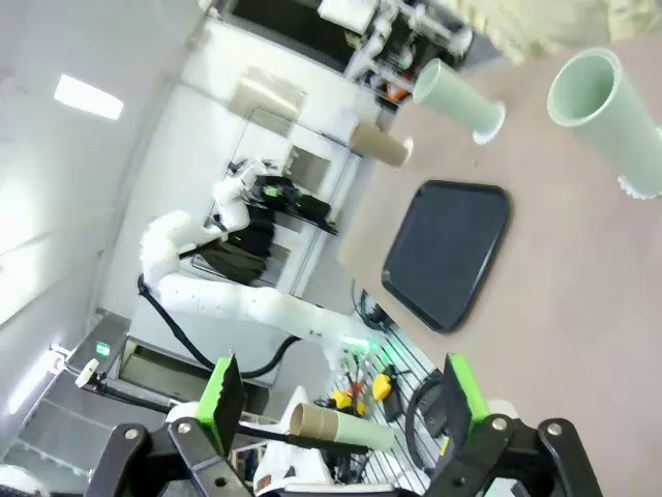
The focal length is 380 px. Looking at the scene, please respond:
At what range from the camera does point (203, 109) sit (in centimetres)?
395.2

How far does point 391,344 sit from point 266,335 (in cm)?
377.4

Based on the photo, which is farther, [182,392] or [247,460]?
[182,392]

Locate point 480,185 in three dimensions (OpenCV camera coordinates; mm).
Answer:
(256, -129, 624)

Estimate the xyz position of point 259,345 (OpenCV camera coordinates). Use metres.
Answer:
(-0.960, 1.089, 4.576)

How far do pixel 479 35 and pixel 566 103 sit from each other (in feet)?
10.094

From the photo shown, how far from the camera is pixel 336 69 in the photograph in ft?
13.795

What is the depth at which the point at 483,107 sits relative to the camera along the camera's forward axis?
625mm

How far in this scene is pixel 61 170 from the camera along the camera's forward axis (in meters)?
2.330

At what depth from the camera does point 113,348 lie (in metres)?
3.900

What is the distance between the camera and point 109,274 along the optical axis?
4.086 m

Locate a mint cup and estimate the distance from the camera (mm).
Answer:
(610, 115), 240 mm

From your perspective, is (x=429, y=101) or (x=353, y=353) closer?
(x=429, y=101)

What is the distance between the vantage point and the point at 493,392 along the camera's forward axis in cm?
45.2

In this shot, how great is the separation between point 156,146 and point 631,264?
14.833 feet

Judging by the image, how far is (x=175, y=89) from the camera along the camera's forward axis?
150.32 inches

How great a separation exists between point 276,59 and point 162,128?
1.572 meters
